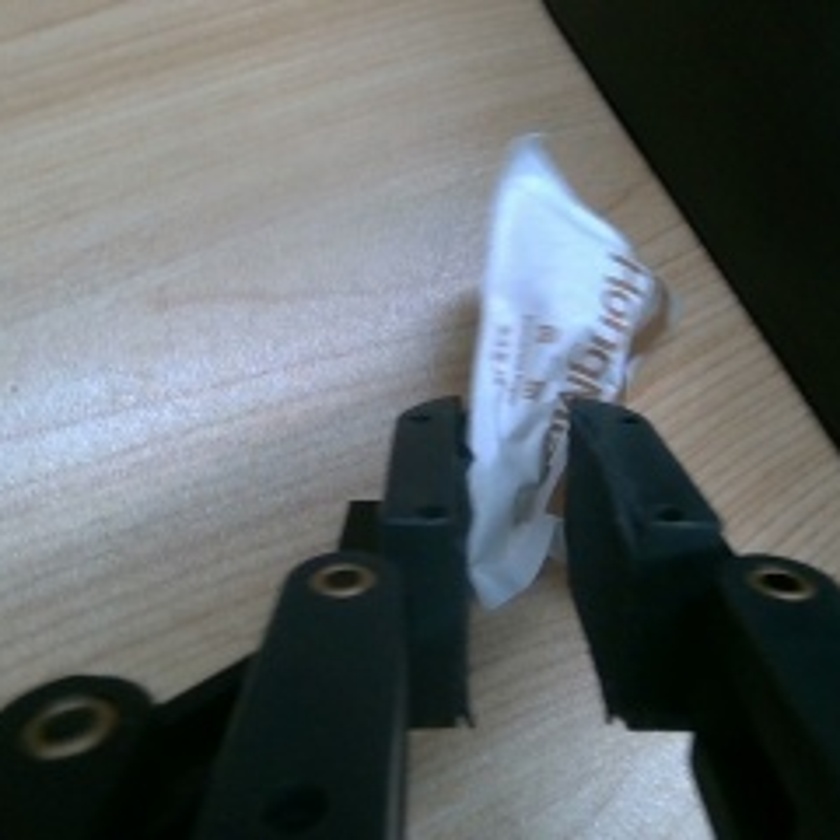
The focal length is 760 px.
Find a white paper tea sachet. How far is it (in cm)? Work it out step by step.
Position in the image: (572, 295)
Edges: (473, 366), (623, 384)
Size in pixels = √((623 - 473)² + (384 - 366)²) = 151 px
Real size ≈ 2.1 cm
Depth = focal length × real size / size in pixels = 760 × 2.1 / 151 = 10.6 cm
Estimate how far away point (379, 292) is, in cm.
12.4
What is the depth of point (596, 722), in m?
0.112
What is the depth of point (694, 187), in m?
0.133
